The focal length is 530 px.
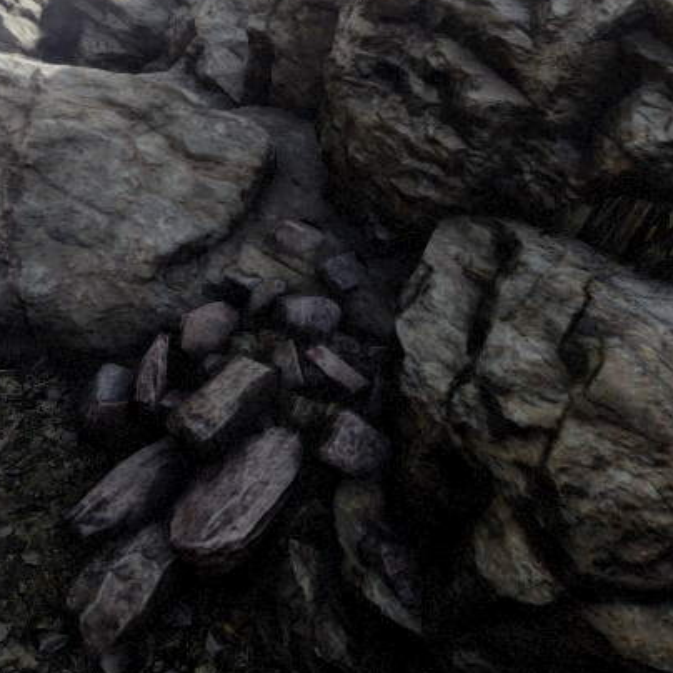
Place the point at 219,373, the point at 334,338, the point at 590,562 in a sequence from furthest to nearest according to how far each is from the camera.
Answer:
1. the point at 334,338
2. the point at 219,373
3. the point at 590,562

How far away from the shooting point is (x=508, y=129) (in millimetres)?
5354

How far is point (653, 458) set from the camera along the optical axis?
3.43 m

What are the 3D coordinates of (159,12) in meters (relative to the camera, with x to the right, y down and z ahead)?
(-5.03, -9.20, 13.88)

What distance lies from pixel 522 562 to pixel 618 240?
10.0 feet

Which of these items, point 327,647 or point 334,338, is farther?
point 334,338

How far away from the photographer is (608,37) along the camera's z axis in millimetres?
4963

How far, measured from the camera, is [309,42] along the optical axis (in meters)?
8.15

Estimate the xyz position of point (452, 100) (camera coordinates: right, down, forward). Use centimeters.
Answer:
(124, -257, 562)

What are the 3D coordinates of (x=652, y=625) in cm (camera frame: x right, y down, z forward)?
(179, 162, 338)

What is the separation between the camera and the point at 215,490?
4.44 metres

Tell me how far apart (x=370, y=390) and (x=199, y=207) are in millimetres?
3302

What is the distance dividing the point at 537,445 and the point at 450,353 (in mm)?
973

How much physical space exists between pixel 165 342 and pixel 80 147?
9.25 feet

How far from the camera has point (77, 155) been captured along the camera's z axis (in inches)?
240

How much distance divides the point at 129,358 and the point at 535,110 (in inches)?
197

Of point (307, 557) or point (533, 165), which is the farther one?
point (533, 165)

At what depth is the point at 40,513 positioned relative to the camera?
179 inches

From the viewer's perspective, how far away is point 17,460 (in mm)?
4912

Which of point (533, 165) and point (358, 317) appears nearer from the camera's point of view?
point (533, 165)

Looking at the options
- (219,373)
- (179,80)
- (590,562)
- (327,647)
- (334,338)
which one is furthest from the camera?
(179,80)

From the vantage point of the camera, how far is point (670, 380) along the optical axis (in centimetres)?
361

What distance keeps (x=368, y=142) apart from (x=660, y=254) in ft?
10.4
